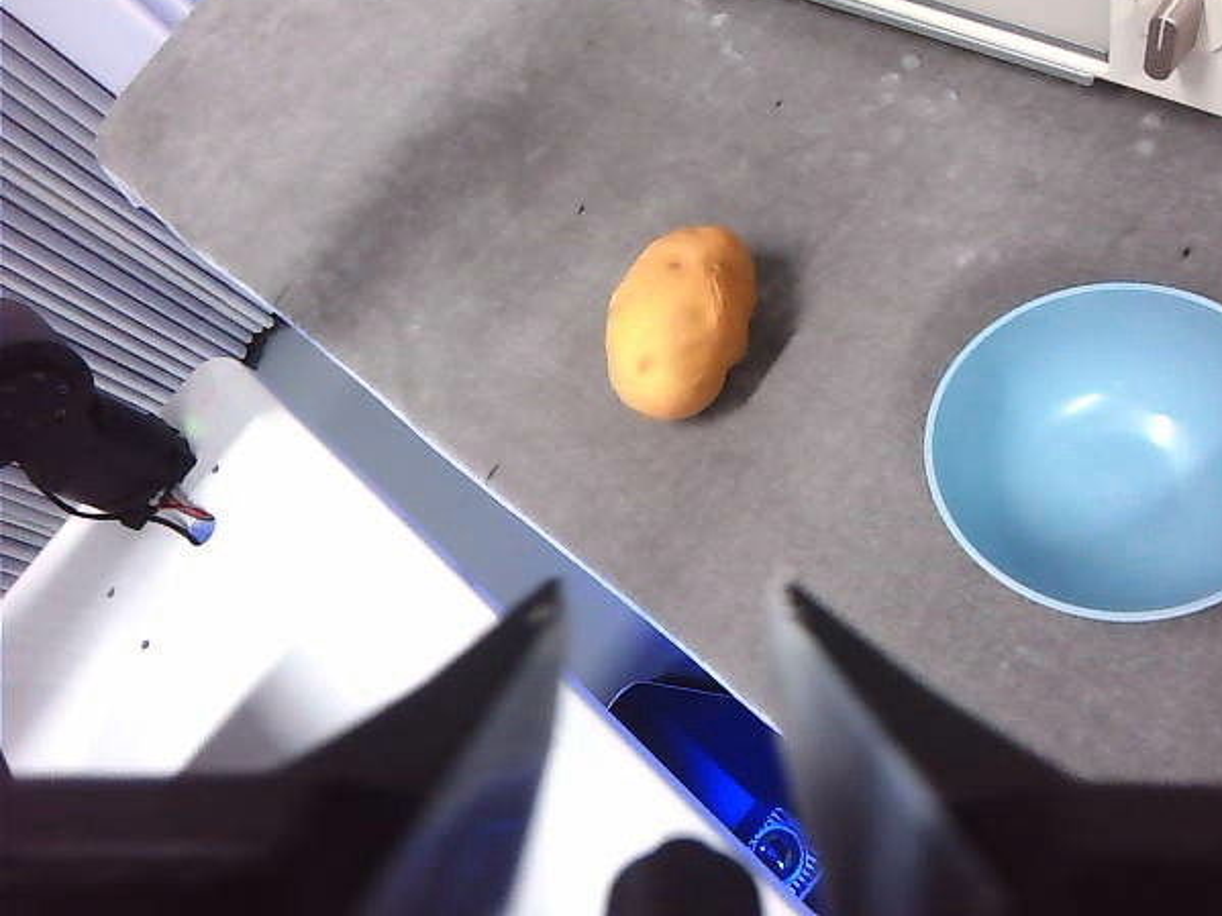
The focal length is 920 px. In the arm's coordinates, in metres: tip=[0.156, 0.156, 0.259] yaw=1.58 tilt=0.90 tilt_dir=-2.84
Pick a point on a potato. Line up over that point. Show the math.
Potato: pixel (682, 321)
Spot straight below the gripper: (891, 787)
Offset right in the picture: about -0.062 m
Offset up in the picture: about 0.186 m
Picture right, in the arm's axes = (cos(yaw), sin(yaw)) = (cos(1.58), sin(1.58)) = (-0.009, 1.000)
Picture up, in the arm's axes = (-sin(yaw), cos(yaw)) = (-1.000, -0.009)
Move = offset right * picture right + offset up * picture up = -0.062 * (-0.009, 1.000) + 0.186 * (-1.000, -0.009) = (-0.185, -0.064) m
Target = tip + move = (0.156, 0.156) + (-0.185, -0.064) = (-0.029, 0.092) m
Length of the move = sqrt((-0.185)^2 + (-0.064)^2) = 0.196 m
Lined up already (within 0.02 m)? 0.196 >= 0.02, so no
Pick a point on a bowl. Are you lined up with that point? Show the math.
Bowl: pixel (1116, 447)
Spot straight below the gripper: (891, 787)
Offset right in the picture: about 0.100 m
Offset up in the picture: about 0.121 m
Picture right, in the arm's axes = (cos(yaw), sin(yaw)) = (cos(1.58), sin(1.58)) = (-0.009, 1.000)
Picture up, in the arm's axes = (-sin(yaw), cos(yaw)) = (-1.000, -0.009)
Move = offset right * picture right + offset up * picture up = 0.100 * (-0.009, 1.000) + 0.121 * (-1.000, -0.009) = (-0.122, 0.099) m
Target = tip + move = (0.156, 0.156) + (-0.122, 0.099) = (0.034, 0.255) m
Length of the move = sqrt((-0.122)^2 + 0.099^2) = 0.157 m
Lined up (within 0.02 m)? 0.157 >= 0.02, so no
